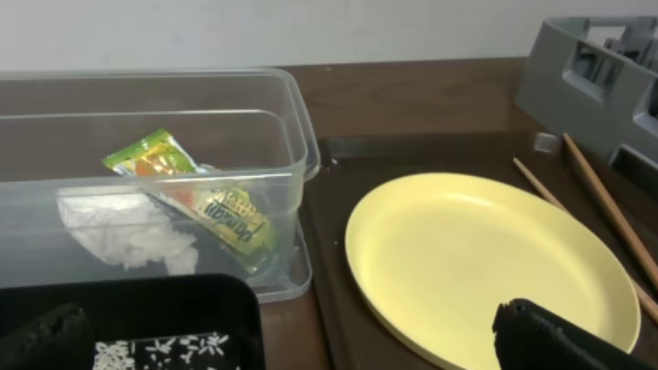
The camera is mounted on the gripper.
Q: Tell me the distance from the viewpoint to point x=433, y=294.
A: 12.1 in.
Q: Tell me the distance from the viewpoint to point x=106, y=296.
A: 9.4 in.
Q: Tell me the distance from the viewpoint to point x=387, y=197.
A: 14.3 in.
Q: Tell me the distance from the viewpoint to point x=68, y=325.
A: 3.3 in.
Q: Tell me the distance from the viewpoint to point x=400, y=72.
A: 24.3 in.
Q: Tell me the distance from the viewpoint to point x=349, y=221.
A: 13.0 in.
